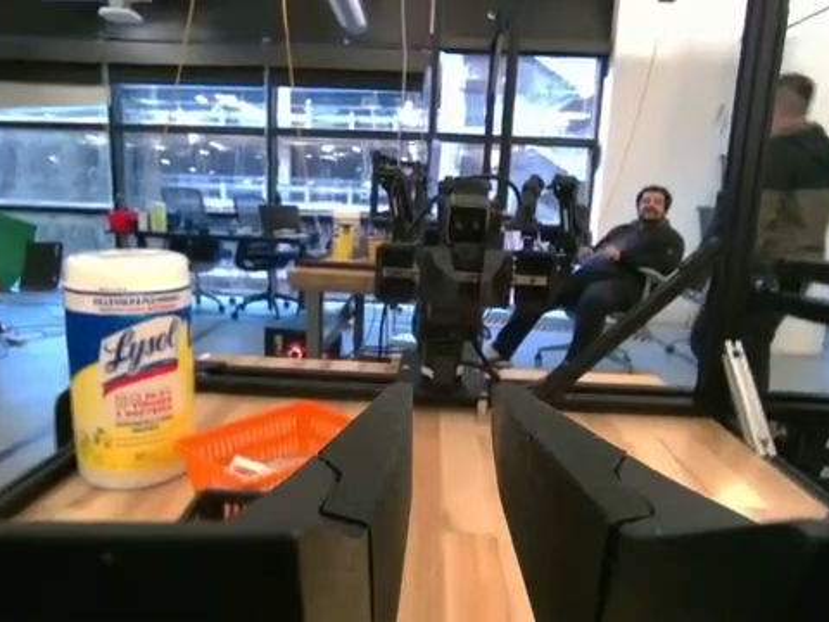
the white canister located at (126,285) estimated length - 8.7 inches
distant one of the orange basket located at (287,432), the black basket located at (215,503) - the orange basket
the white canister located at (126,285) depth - 19.3 inches
